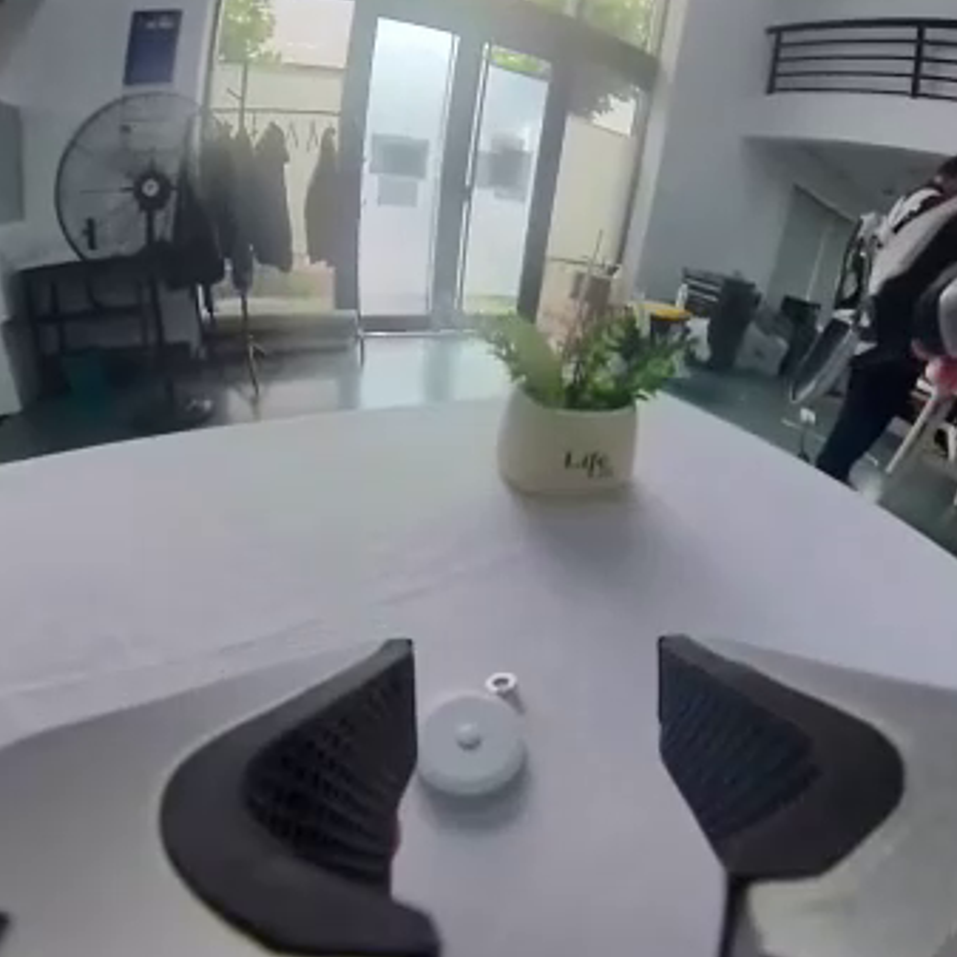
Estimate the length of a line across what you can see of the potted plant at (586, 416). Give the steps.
Physical size ≈ 13.7 cm
Edge pixels: (582, 324), (590, 488)
Size in the image = √((590 - 582)² + (488 - 324)²) = 164 px
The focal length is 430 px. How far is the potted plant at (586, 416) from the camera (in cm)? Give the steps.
Depth = focal length × physical size / size in the image = 430 × 13.7 / 164 = 35.9 cm
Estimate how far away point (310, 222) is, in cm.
229.9
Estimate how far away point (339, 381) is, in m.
2.410
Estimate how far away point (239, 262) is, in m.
1.999
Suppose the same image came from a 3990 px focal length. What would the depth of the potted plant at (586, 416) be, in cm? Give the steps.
Depth = focal length × physical size / size in the image = 3990 × 13.7 / 164 = 333.3 cm
